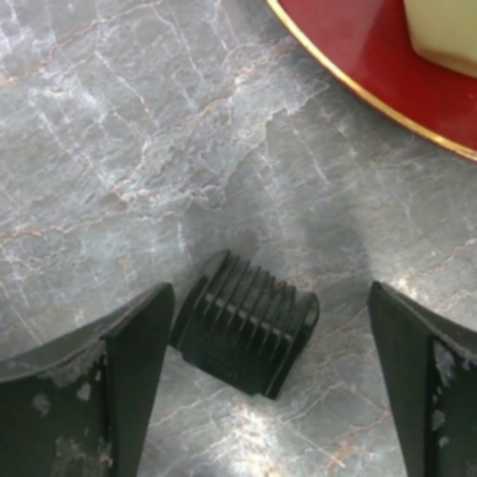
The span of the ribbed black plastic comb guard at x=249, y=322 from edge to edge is 4.8cm.
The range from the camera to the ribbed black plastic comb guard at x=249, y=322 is 14.4cm.
